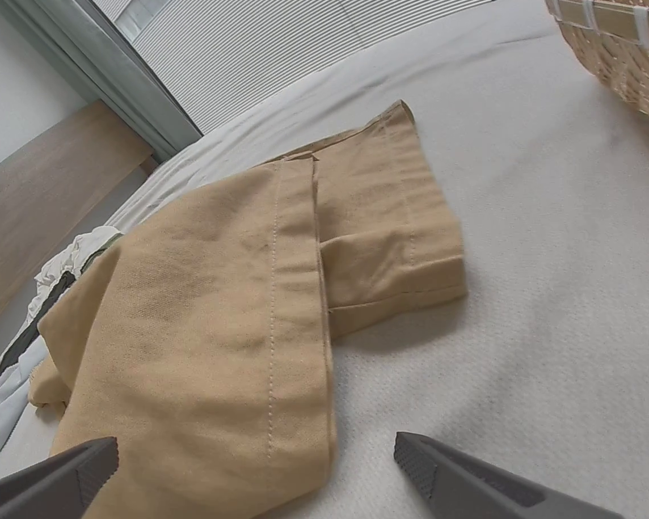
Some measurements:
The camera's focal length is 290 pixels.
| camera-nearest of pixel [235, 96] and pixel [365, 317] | pixel [365, 317] |
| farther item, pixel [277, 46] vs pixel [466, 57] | pixel [277, 46] |
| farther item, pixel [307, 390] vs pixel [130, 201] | pixel [130, 201] |
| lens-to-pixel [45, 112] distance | 84.8 centimetres |
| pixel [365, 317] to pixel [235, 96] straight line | 135.7 centimetres |
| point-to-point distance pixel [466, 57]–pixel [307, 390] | 43.7 centimetres |
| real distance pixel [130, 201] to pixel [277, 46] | 84.9 centimetres |
